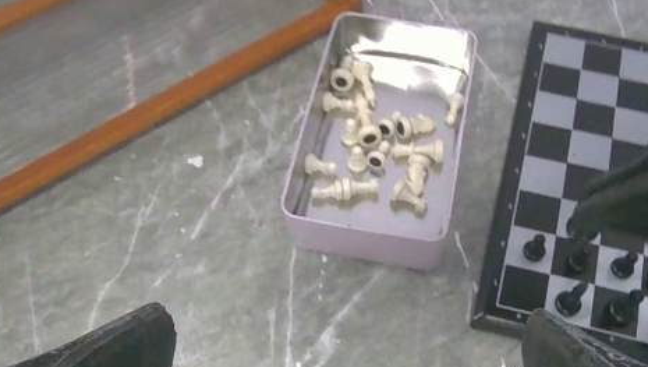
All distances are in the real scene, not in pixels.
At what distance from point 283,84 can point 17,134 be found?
0.732 feet

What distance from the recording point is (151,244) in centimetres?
46.2

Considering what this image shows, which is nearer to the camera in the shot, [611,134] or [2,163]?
[611,134]

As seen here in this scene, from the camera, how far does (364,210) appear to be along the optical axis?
1.529ft

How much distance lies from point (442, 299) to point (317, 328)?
0.302 feet

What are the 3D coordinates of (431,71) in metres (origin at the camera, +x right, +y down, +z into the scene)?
(0.093, -0.094, 0.522)

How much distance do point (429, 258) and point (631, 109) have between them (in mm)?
215

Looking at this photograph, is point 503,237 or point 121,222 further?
point 121,222

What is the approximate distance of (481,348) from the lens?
40.1 cm

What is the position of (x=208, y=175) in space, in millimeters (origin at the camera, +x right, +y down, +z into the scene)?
(-91, -5, 491)

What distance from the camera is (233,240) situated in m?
0.46

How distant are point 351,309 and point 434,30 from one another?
0.766ft

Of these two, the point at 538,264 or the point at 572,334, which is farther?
the point at 538,264

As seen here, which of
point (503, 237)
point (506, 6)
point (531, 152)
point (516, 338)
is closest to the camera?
point (516, 338)

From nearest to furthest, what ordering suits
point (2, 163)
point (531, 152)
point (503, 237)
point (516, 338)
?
point (516, 338), point (503, 237), point (531, 152), point (2, 163)

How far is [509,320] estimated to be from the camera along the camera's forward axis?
1.292ft

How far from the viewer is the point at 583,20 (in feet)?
1.80

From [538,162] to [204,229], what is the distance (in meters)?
0.26

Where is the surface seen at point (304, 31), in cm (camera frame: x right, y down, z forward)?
(-1.5, -12.8, 53.3)

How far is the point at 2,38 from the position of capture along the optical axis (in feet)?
1.89

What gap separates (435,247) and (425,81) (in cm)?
17.4

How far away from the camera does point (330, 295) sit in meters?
0.43

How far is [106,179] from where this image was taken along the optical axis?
0.50 m
